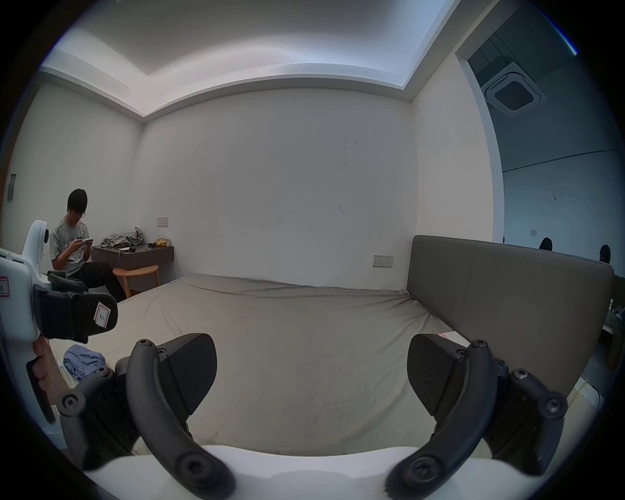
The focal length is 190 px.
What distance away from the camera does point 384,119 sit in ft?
4.337

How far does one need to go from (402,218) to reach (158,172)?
2.547 m

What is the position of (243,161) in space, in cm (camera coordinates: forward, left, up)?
(142.8, 61.0, 77.5)

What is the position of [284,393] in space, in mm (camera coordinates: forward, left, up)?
(452, 88, -437)

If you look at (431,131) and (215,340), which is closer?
(215,340)

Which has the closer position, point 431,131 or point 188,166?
point 431,131

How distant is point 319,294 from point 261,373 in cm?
85.3

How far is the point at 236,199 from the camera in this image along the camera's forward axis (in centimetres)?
146.9

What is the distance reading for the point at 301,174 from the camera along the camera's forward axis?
142.6 centimetres

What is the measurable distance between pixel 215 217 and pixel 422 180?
1829mm

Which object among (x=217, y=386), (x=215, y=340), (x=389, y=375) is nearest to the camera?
(x=217, y=386)

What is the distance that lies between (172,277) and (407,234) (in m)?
2.337

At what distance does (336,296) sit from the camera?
1310 millimetres

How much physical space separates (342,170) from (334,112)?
22.79 inches

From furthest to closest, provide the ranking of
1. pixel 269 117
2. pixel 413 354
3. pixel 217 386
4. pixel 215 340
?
pixel 269 117, pixel 215 340, pixel 217 386, pixel 413 354

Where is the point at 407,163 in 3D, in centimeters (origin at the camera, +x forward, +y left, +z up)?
(136.2, -82.9, 76.1)

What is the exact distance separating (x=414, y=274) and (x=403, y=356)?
874 millimetres

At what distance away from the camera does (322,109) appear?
1.342 metres

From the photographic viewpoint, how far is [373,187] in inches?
55.49

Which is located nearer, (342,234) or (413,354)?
(413,354)

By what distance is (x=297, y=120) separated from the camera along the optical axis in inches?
53.75

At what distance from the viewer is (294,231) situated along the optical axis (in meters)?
1.481

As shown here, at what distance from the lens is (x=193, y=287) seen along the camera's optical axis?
120.9 cm
